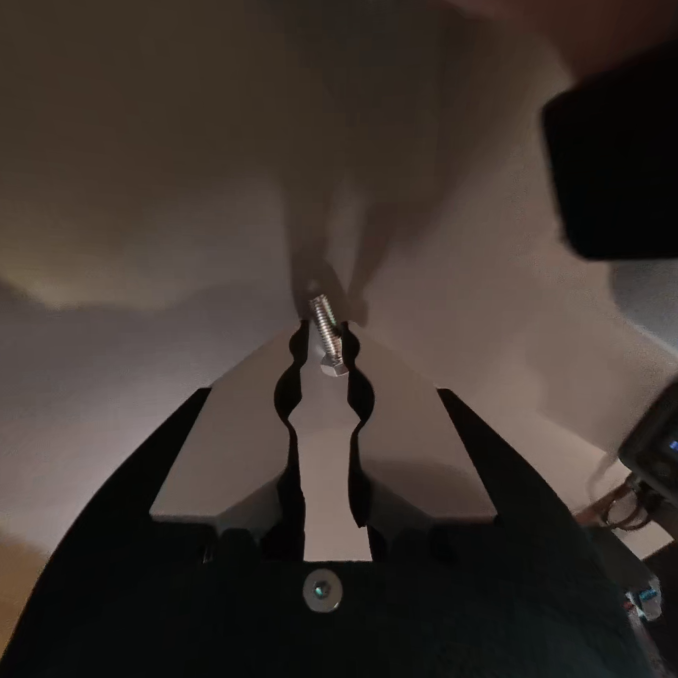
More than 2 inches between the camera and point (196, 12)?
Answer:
yes
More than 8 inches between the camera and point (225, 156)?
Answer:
no
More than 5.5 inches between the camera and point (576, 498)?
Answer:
yes
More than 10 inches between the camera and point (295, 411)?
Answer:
no
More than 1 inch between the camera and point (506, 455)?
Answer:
yes
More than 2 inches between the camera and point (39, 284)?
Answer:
yes
